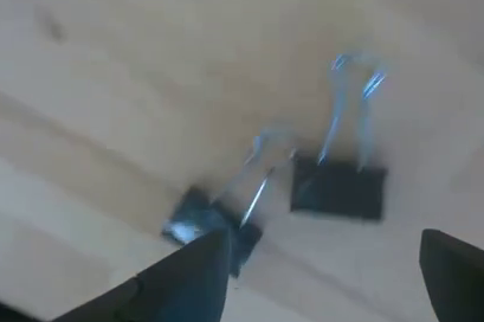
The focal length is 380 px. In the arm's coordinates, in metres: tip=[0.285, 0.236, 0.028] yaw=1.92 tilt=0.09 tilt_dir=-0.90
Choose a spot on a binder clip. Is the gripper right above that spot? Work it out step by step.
Binder clip: pixel (339, 185)
Going straight down, the gripper lands at: (334, 196)
Error right in the picture ≈ 0.001 m
Error up in the picture ≈ 0.004 m
Picture right, in the arm's axes = (cos(yaw), sin(yaw)) = (cos(1.92), sin(1.92)) = (-0.342, 0.940)
Picture up, in the arm's axes = (-sin(yaw), cos(yaw)) = (-0.940, -0.342)
Move = error right × picture right + error up × picture up = 0.001 × (-0.342, 0.940) + 0.004 × (-0.940, -0.342) = (-0.004, 0.000) m
Goal = tip + move = (0.285, 0.236) + (-0.004, 0.000) = (0.281, 0.236) m
Length of the move = √((-0.004)² + 0.000²) = 0.004 m
Lined up (within 0.02 m)? 0.004 < 0.02, so yes
